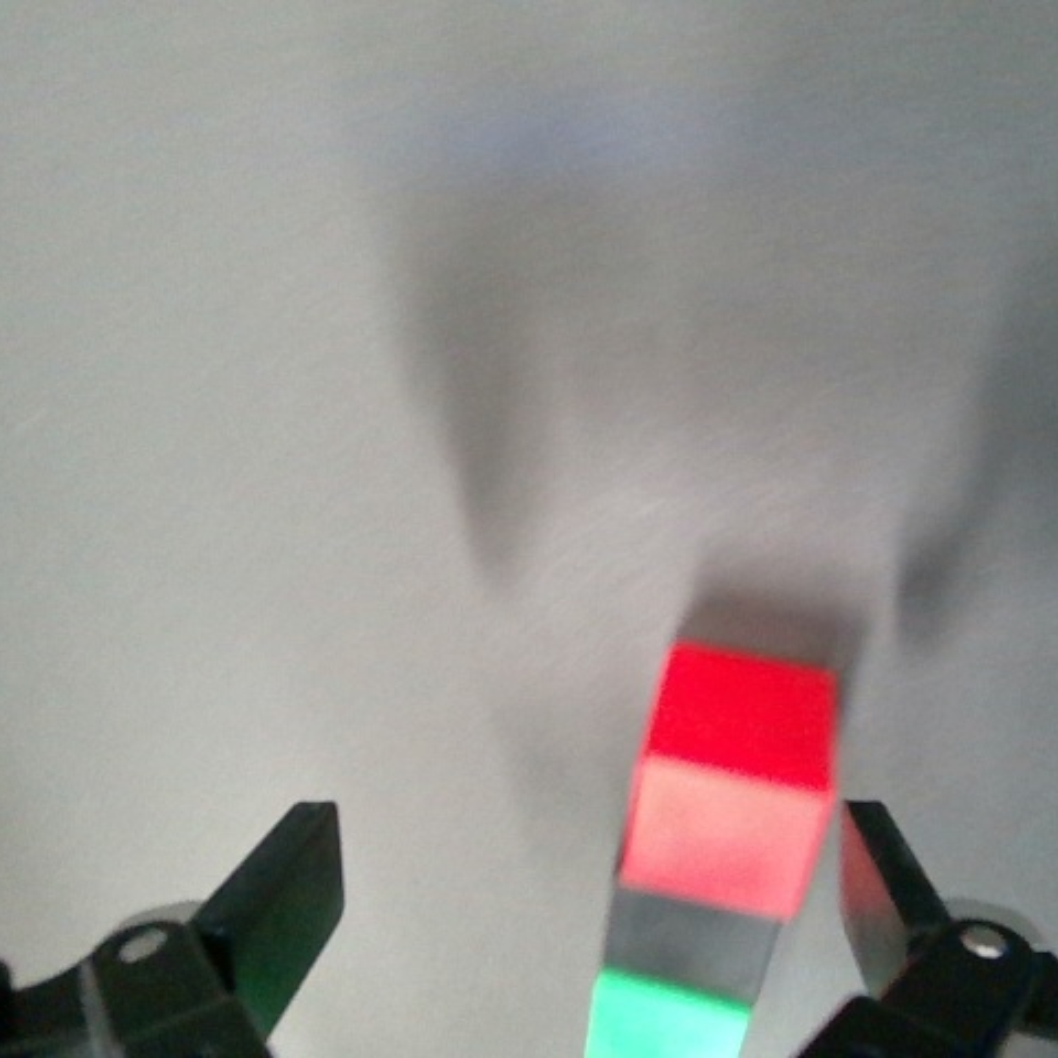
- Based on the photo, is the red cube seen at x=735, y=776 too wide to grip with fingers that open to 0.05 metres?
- No
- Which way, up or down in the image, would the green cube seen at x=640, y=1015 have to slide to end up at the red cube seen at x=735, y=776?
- Up
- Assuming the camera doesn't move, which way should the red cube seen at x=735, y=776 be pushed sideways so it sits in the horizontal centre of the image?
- Left
